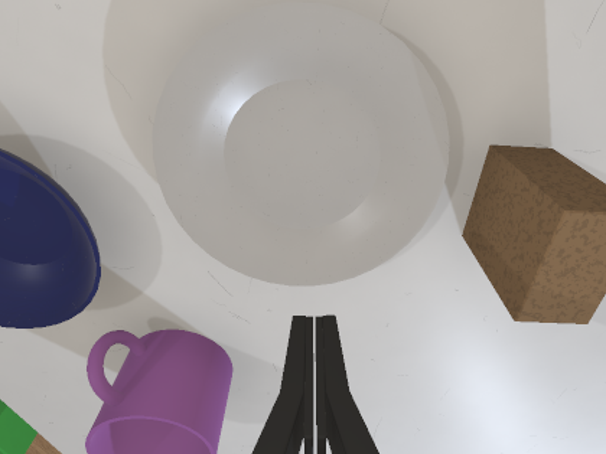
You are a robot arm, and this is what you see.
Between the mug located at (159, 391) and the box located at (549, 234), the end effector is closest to the box.
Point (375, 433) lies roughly 0.339 m from the fingertips.
